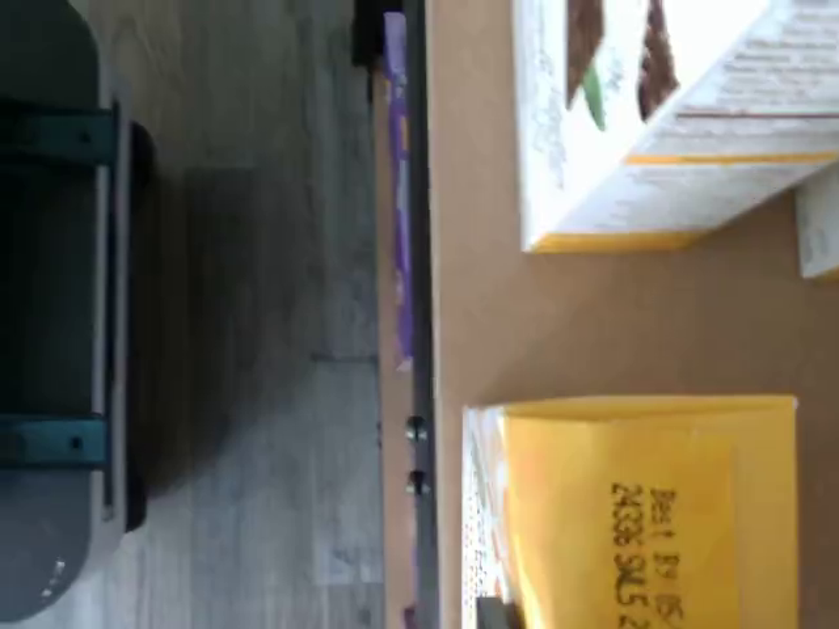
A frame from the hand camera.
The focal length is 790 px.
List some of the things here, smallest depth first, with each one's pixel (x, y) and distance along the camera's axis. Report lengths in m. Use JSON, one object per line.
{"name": "white box", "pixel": [643, 123], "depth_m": 0.149}
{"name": "gray plastic cart", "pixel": [70, 147], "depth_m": 0.617}
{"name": "purple package", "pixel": [396, 75], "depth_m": 0.733}

